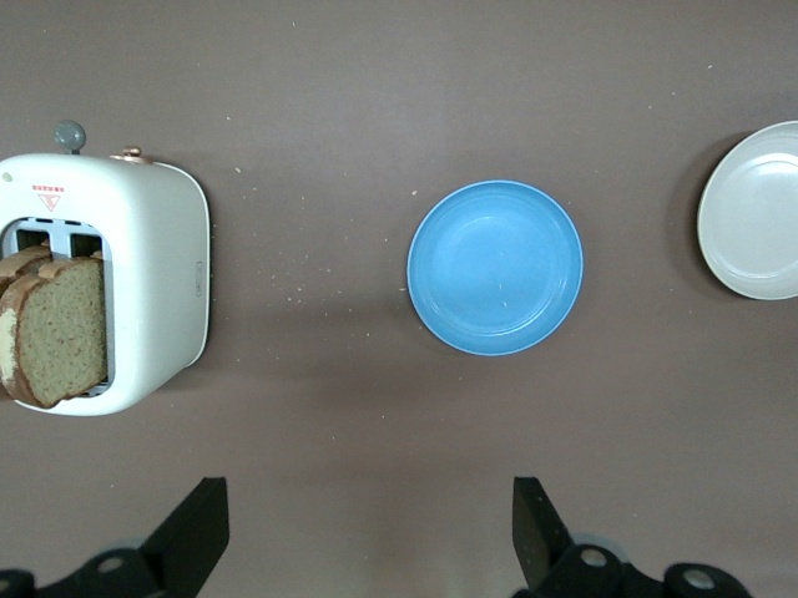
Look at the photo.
Q1. Which way, right or left, should you tell someone standing behind the camera and facing the same way to turn so the toaster is straight ahead?
a. left b. right
A1. a

Q2. A vertical line starts at the photo's centre and slides sideways. To cross the toaster before reaching a side edge, which way should it slide, left or right?
a. right b. left
A2. b

